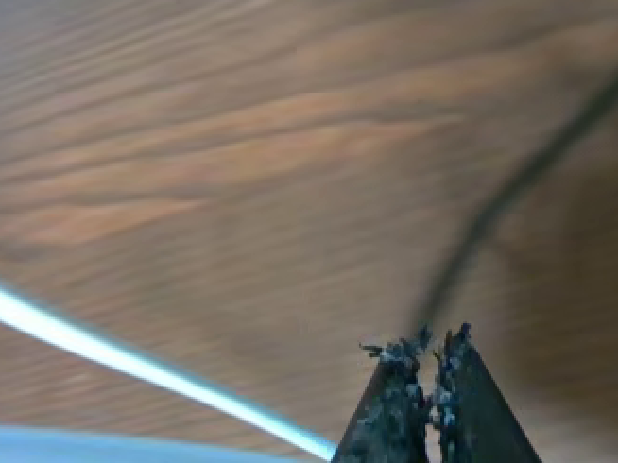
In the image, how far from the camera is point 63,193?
0.270 m

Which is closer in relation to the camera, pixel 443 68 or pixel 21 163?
pixel 443 68

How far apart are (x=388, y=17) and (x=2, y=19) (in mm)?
205

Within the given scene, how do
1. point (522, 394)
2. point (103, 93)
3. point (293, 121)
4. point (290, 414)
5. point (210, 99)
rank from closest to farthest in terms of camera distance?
1. point (522, 394)
2. point (290, 414)
3. point (293, 121)
4. point (210, 99)
5. point (103, 93)

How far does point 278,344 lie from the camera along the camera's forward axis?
20.8 cm

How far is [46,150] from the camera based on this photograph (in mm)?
282

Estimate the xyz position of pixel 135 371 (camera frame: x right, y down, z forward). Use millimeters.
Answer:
(-59, 48, 231)

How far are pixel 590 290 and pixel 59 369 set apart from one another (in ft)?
0.625

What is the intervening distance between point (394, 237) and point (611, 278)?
68 millimetres

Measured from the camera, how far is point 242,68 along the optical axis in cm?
24.6

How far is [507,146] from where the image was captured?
0.189 metres

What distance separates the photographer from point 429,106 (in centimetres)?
20.5

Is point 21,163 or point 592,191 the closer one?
point 592,191

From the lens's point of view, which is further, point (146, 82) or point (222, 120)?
point (146, 82)

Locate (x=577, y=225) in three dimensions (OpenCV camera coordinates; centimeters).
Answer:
(8.0, -0.1, 17.3)

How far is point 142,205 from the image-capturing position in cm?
25.0

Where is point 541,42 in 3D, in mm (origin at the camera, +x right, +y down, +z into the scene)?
(78, -63, 192)

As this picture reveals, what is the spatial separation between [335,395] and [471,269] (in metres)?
0.058

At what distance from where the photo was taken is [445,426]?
0.075m

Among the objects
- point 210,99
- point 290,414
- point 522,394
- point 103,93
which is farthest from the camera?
point 103,93

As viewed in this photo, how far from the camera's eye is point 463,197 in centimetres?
19.2

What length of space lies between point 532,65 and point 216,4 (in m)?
0.138

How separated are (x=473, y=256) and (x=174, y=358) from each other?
0.359ft
